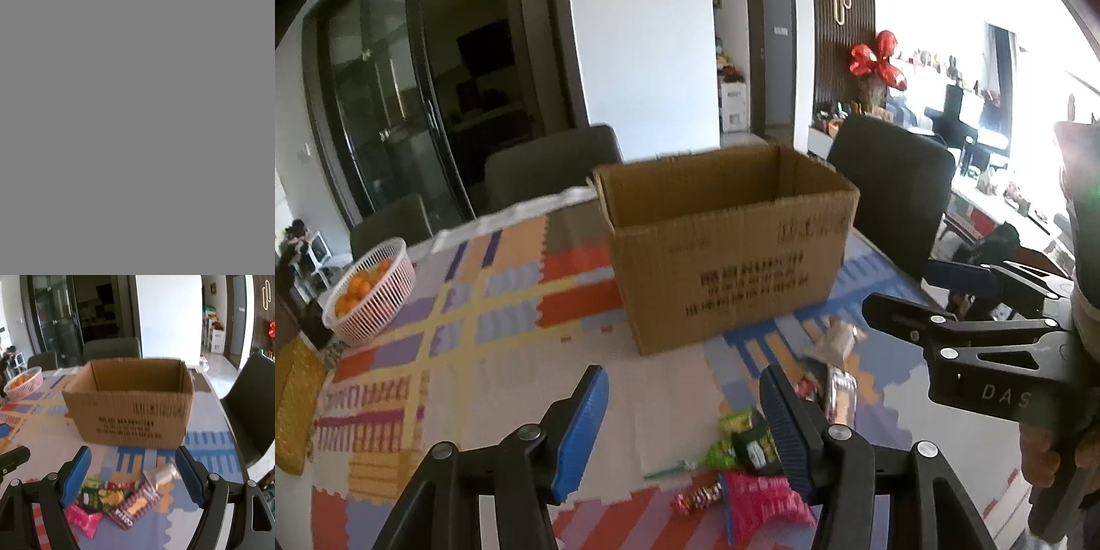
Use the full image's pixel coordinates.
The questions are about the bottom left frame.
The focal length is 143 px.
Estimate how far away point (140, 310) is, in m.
1.115
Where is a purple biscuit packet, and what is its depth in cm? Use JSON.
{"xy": [133, 506], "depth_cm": 19.8}
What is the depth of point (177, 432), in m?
0.251
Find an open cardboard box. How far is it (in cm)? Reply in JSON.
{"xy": [131, 409], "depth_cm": 23.3}
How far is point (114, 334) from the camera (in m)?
3.152
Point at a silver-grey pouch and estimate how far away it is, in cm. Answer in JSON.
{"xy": [161, 475], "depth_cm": 23.3}
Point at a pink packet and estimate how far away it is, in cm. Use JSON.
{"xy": [82, 519], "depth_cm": 17.2}
